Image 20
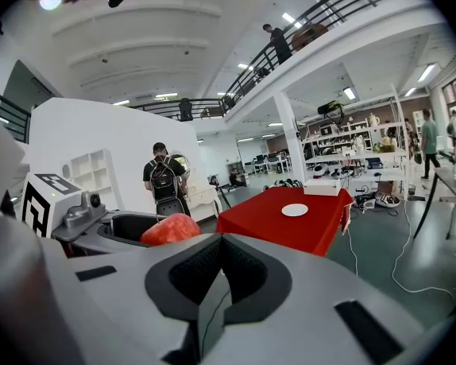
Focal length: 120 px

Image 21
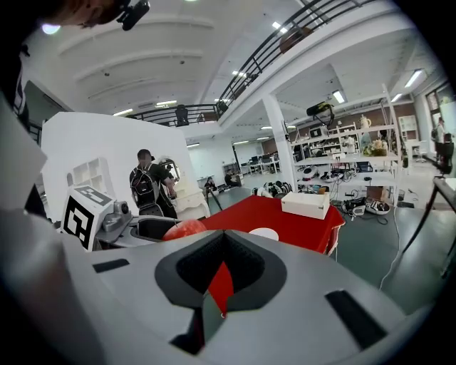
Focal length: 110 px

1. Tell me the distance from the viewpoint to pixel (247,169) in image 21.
around 6.25 m
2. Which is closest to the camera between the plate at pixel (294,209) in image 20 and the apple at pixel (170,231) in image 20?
the apple
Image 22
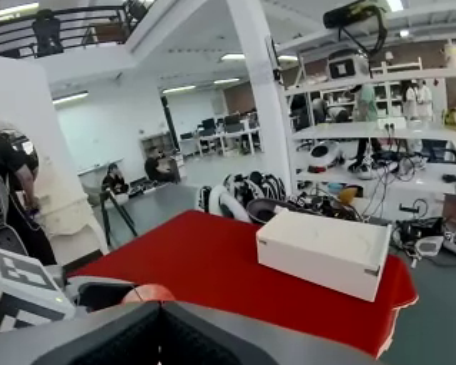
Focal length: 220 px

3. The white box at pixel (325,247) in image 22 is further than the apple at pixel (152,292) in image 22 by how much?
around 0.15 m
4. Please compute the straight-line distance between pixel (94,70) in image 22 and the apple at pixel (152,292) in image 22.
around 3.90 m
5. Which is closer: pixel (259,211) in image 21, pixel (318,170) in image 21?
pixel (259,211) in image 21
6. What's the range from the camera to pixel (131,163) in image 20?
around 1.79 m
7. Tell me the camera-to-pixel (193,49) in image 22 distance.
around 4.15 m
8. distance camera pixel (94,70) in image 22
around 2.91 m
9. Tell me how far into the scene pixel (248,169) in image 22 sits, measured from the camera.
around 4.94 m
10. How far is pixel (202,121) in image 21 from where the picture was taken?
around 4.00 m
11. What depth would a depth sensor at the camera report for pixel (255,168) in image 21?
around 6.47 m
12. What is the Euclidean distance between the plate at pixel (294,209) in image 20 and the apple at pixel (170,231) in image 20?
around 0.73 m
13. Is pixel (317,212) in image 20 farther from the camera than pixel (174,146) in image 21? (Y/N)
N
